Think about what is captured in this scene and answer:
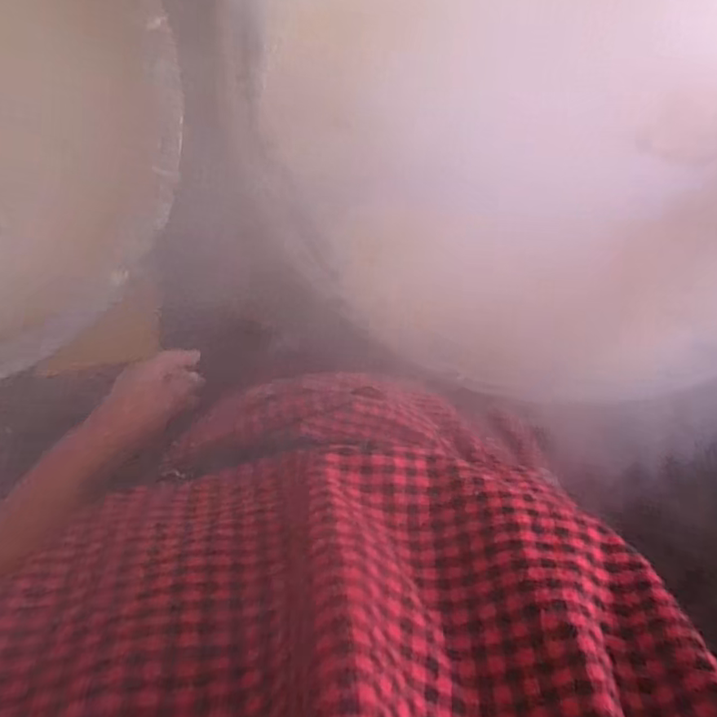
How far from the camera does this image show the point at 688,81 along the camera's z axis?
42.9 centimetres

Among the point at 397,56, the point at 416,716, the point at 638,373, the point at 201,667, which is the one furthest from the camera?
the point at 638,373

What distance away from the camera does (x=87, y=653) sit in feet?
0.666

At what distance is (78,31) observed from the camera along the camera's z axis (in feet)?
2.582

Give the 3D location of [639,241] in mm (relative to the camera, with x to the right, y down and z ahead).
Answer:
(264, -112, 500)

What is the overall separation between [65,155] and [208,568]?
85.2 cm

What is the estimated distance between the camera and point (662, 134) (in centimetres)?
45.6

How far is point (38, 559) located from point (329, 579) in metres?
0.123

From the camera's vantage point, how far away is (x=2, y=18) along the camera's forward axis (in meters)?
0.733

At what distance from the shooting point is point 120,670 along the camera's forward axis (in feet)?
0.645

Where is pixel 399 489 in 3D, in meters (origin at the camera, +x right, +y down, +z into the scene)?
(0.019, 0.051, 0.251)

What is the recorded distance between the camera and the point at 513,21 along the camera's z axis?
45.9 centimetres

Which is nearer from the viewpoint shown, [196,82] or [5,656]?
[5,656]

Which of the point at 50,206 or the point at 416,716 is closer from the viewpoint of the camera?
the point at 416,716

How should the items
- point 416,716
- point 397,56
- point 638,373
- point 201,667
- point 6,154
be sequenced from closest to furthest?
point 416,716 < point 201,667 < point 397,56 < point 638,373 < point 6,154

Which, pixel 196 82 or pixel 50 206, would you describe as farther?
pixel 50 206

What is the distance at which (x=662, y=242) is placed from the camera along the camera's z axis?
19.45 inches

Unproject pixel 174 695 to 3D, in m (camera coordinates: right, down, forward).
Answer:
(-0.052, 0.094, 0.194)

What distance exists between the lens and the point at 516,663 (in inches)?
7.68

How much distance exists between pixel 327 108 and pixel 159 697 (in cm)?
43.7

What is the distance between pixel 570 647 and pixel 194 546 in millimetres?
140

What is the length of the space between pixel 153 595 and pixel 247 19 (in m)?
0.446

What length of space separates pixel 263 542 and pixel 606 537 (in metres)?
0.135
